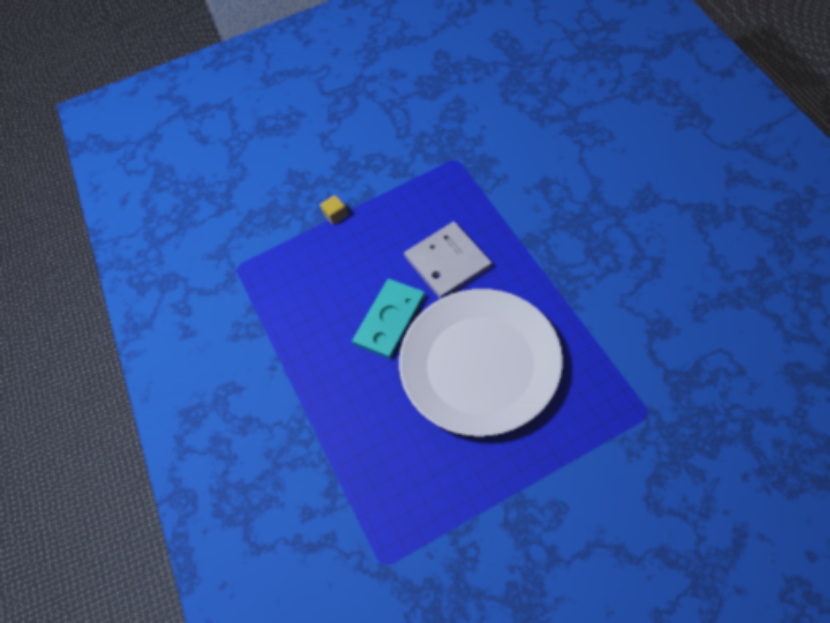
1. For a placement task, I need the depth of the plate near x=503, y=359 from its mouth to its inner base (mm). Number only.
12
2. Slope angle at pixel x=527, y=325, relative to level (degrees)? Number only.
26
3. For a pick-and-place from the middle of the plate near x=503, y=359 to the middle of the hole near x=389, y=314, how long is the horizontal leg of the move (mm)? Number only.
103
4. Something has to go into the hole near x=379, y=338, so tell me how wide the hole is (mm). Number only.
13
